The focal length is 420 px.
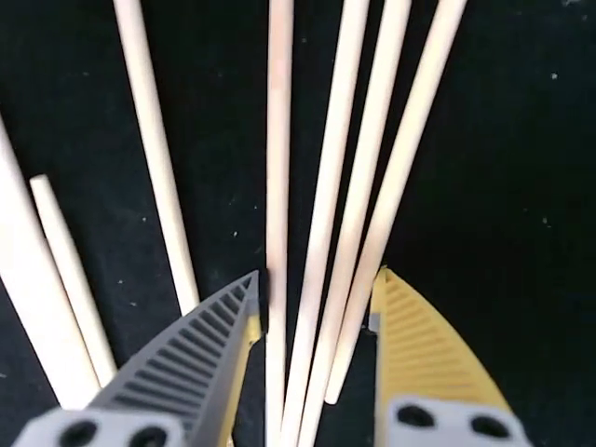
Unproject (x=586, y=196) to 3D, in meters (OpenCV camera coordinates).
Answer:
(0.080, -0.006, 0.114)

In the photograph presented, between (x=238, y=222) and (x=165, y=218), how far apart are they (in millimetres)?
21

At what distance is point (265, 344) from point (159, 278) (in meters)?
0.039

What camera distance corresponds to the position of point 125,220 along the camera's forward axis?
124mm

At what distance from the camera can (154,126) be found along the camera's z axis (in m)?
0.112

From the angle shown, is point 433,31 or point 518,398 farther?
point 518,398

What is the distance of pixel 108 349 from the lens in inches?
5.46

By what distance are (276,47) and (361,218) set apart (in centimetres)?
5.0

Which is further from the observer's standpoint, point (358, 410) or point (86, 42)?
point (358, 410)

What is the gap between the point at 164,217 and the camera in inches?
4.72

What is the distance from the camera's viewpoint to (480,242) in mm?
120

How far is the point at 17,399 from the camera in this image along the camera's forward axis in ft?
0.486

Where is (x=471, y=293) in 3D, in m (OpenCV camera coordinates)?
(0.054, 0.022, 0.126)

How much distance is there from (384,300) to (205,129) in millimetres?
65

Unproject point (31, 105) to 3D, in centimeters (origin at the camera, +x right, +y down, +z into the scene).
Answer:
(-6.8, -3.0, 11.3)

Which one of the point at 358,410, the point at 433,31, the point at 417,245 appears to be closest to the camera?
the point at 433,31

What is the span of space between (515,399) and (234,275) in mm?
100

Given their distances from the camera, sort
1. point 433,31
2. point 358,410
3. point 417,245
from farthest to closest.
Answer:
point 358,410
point 417,245
point 433,31

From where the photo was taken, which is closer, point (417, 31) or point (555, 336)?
point (417, 31)

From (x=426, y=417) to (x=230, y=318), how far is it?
0.165ft

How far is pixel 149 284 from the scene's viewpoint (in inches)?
5.15

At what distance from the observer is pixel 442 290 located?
0.126 m

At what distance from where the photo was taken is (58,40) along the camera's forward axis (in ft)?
0.352
